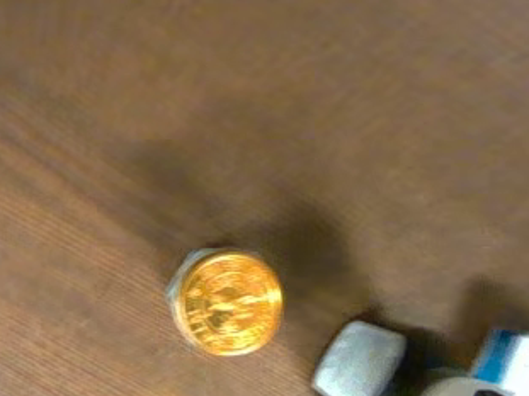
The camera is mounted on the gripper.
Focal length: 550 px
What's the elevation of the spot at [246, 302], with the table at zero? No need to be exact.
approximately 0.05 m
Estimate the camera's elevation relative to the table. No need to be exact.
approximately 0.26 m
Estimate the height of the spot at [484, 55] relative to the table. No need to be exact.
approximately 0.00 m
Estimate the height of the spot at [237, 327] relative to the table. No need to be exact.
approximately 0.05 m
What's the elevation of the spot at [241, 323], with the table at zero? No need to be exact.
approximately 0.05 m
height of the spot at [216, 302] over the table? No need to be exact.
approximately 0.05 m
